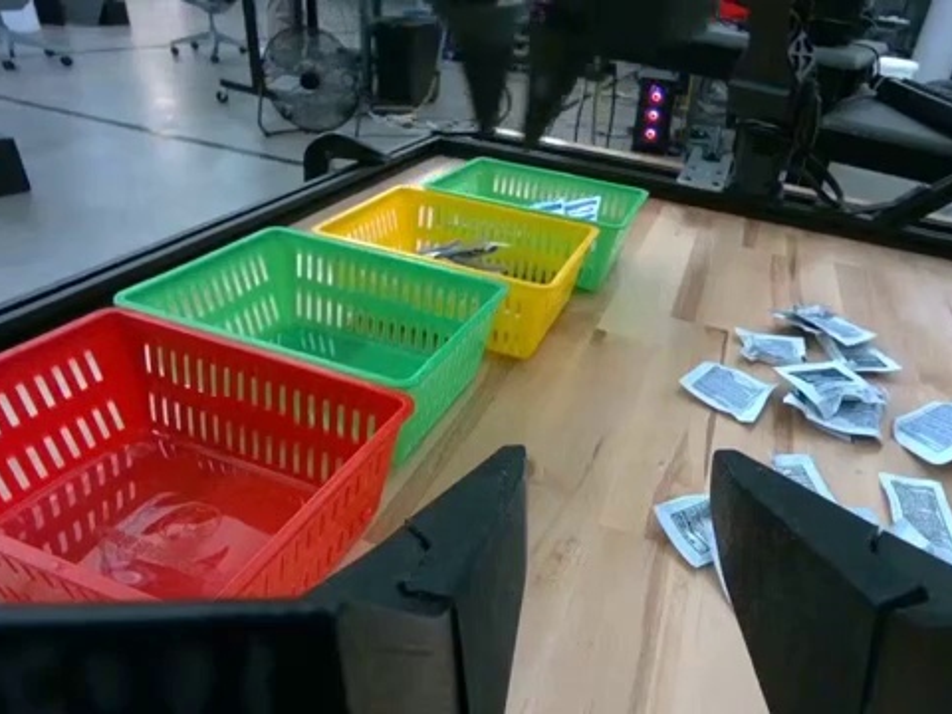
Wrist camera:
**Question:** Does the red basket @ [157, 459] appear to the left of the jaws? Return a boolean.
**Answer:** True

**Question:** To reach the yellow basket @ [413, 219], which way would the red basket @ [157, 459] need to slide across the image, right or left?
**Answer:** right

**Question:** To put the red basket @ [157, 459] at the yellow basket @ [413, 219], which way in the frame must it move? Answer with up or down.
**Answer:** up

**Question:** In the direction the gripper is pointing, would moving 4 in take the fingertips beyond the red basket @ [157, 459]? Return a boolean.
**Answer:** False

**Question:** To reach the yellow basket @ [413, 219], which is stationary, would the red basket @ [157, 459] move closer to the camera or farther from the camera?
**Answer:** farther

